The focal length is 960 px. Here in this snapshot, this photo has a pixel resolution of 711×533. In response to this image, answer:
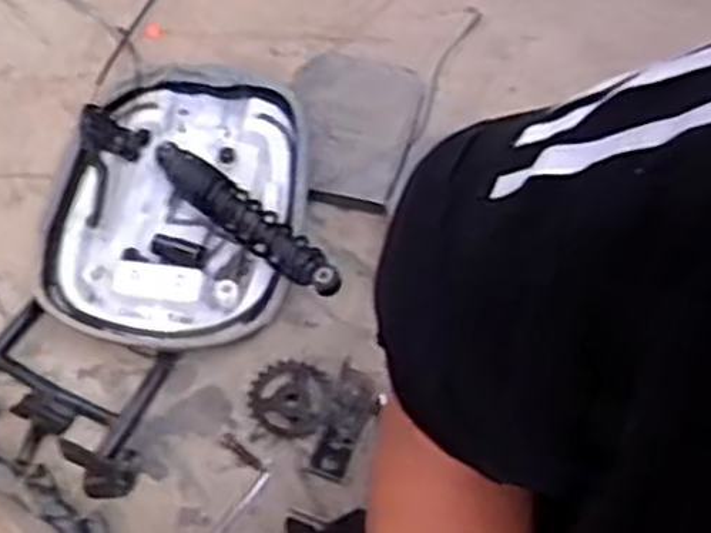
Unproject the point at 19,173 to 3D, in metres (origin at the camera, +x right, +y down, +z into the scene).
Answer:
(-0.388, -0.108, 1.092)

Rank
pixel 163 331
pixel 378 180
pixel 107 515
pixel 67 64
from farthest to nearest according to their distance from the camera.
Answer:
pixel 67 64 > pixel 378 180 > pixel 163 331 > pixel 107 515

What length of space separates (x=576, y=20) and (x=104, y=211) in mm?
674

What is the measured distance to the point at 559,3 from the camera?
4.248 ft

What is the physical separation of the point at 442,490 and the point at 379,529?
0.032m

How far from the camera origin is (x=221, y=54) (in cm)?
120.0

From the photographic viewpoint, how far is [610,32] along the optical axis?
127.3 centimetres

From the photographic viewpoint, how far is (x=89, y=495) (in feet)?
2.830

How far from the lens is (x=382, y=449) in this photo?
16.09 inches

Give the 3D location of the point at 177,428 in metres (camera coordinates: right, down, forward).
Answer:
(-0.176, 0.160, 0.941)

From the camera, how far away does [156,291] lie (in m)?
0.961

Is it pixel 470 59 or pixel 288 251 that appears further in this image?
pixel 470 59

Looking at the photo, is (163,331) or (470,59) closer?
(163,331)

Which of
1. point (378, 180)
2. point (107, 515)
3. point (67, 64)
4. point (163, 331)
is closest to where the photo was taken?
point (107, 515)

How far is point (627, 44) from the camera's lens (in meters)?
1.264

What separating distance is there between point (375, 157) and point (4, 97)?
0.463 meters

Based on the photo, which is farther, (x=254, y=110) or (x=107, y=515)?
(x=254, y=110)

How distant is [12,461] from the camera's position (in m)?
0.888

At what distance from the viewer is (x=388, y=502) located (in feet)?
1.333

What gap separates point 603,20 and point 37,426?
0.876 metres

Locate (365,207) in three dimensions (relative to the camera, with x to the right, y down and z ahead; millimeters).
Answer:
(11, -66, 1062)

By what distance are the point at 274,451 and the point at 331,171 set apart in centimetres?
32.1

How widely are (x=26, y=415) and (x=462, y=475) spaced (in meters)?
0.650
